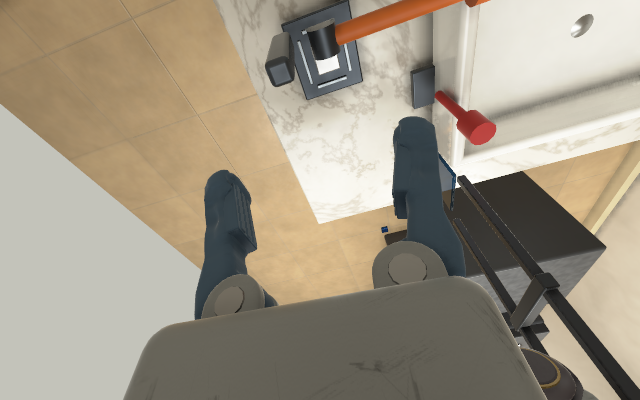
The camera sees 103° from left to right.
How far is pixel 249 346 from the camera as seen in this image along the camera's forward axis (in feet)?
0.15

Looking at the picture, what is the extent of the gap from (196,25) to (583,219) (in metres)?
3.65

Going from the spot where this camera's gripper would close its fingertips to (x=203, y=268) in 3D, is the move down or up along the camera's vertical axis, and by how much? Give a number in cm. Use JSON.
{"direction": "down", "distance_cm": 4.1}

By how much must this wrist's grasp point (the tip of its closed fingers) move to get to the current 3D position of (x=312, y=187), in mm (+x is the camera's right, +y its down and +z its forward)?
(-22, -23, 698)

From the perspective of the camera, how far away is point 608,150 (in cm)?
195.8

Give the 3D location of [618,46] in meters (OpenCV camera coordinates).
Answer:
(0.691, -0.355, 0.586)

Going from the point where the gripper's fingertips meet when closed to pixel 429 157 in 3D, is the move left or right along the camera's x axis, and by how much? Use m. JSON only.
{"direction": "right", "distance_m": 0.042}

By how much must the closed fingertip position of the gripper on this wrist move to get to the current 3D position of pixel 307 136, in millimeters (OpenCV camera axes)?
(-32, -156, 573)

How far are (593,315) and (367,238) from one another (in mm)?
2851

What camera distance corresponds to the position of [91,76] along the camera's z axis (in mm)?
1337

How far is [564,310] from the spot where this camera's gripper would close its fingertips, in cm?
39.9

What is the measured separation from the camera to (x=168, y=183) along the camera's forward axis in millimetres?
1843

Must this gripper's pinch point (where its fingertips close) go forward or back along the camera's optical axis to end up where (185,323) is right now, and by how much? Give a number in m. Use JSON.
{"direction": "back", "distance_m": 0.065}

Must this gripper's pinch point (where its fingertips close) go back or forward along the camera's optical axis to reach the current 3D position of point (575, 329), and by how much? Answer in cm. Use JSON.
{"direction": "forward", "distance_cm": 18.2}

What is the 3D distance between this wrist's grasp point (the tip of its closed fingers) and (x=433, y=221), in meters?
0.07

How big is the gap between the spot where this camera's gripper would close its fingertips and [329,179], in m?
0.68

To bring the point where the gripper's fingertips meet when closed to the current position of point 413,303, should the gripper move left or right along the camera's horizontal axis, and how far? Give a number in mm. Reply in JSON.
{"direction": "right", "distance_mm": 19}

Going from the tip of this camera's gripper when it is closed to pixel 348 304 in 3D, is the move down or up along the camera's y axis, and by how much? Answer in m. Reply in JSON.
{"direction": "down", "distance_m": 0.037}

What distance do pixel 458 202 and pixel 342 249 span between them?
1276 mm

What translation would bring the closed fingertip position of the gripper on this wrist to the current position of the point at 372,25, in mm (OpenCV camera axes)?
(79, -238, 250)
